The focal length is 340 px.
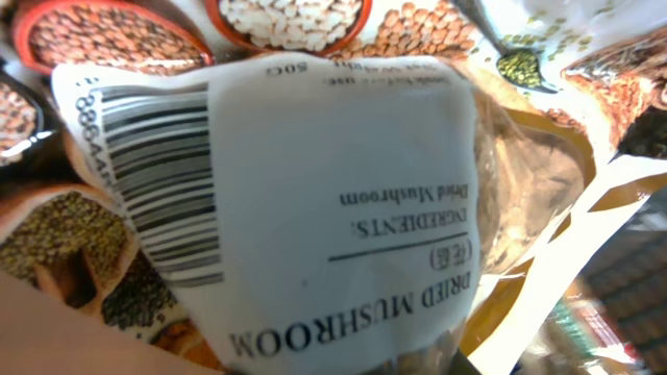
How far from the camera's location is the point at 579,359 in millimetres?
385

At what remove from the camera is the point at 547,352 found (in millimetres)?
397

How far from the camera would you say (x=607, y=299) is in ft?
1.27

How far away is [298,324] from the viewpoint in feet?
0.20

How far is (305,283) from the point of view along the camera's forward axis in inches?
2.42

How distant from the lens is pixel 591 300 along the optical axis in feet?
1.29

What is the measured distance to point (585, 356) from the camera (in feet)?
1.26
